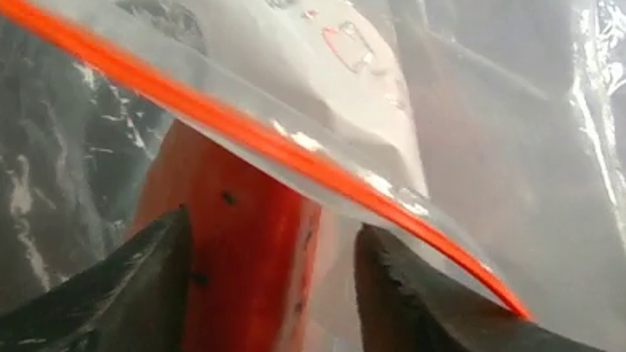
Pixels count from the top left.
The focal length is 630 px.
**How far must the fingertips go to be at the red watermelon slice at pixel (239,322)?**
Close to 3.1 centimeters.

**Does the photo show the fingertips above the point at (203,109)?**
No.

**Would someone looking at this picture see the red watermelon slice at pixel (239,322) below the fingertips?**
Yes.

